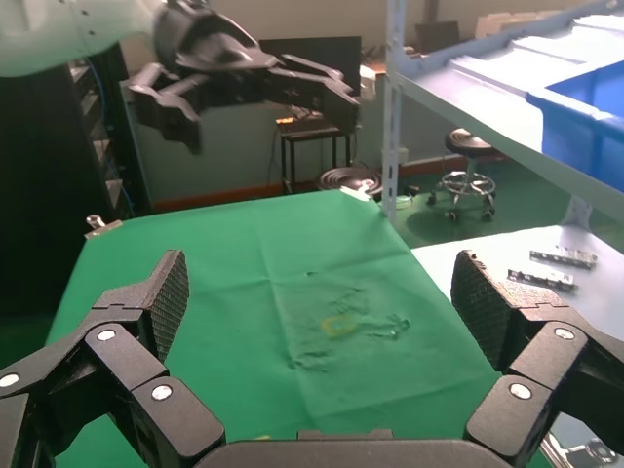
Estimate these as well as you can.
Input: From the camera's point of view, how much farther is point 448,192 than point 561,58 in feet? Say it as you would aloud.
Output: six feet
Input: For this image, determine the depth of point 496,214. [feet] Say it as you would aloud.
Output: eight feet
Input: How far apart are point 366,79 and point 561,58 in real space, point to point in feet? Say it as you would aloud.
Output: six feet
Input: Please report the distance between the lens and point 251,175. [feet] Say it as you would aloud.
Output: eight feet
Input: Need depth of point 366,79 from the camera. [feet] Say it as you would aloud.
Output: seven feet
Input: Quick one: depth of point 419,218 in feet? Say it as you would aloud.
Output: eight feet
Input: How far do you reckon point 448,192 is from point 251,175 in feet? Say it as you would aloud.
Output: four feet
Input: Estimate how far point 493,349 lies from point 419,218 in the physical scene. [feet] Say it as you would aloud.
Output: seven feet
